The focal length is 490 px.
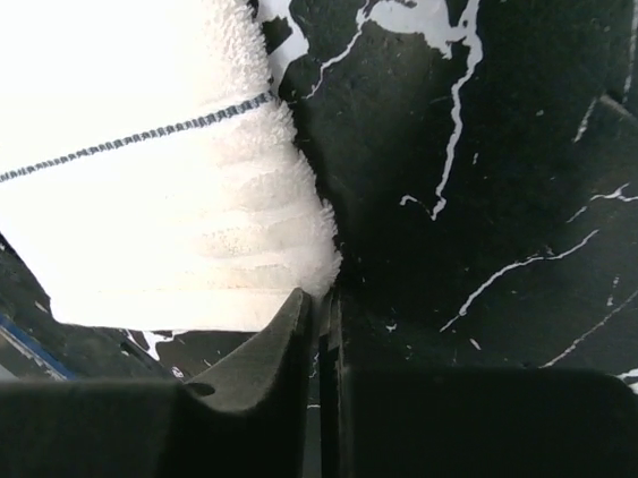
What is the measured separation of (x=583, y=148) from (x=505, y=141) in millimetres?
16

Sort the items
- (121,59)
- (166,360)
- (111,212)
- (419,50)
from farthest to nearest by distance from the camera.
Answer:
(166,360), (111,212), (121,59), (419,50)

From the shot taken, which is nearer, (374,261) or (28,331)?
(374,261)

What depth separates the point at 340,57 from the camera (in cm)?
11.2

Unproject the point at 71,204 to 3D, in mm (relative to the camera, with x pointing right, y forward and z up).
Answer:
(-81, 166, 11)

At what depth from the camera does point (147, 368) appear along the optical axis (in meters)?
0.241

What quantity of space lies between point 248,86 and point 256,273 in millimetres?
60

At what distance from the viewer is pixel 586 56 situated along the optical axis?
0.090m

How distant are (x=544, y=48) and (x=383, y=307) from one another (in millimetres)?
85

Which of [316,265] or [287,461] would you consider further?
[316,265]

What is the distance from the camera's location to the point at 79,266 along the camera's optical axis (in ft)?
0.613

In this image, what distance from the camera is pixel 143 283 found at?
0.590ft

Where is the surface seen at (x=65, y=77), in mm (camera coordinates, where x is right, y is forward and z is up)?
(-68, 135, 43)

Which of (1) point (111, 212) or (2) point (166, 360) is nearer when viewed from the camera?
(1) point (111, 212)

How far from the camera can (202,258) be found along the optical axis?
160mm

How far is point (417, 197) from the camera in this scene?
0.405 feet

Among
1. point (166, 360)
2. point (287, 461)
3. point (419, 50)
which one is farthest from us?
point (166, 360)

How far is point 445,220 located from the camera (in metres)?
0.124

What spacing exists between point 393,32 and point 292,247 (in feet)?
0.212

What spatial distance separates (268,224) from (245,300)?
0.117 ft

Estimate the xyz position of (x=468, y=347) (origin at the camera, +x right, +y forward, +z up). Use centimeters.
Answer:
(4.5, 14.4, -3.2)

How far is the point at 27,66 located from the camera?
0.138 m

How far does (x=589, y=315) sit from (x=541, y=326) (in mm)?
13
